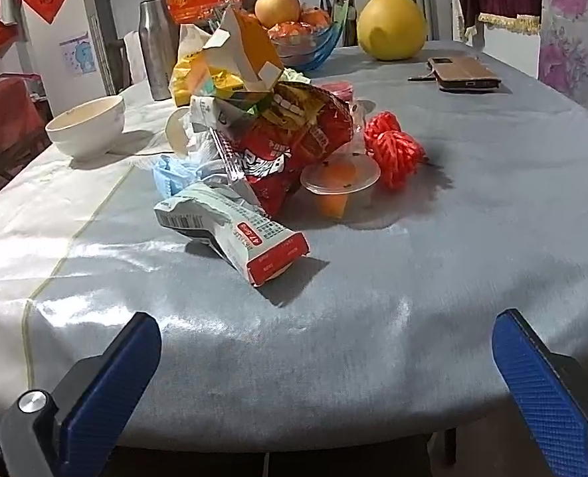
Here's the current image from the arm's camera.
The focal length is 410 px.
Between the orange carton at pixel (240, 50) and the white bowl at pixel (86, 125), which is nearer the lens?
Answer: orange carton
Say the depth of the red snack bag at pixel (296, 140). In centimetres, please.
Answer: 29.1
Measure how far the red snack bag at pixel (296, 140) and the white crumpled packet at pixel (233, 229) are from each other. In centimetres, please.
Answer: 9.1
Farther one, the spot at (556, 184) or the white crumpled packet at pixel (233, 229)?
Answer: spot at (556, 184)
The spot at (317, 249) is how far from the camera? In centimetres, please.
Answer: 26.8
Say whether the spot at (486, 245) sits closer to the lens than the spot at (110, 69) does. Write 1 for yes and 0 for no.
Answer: 1
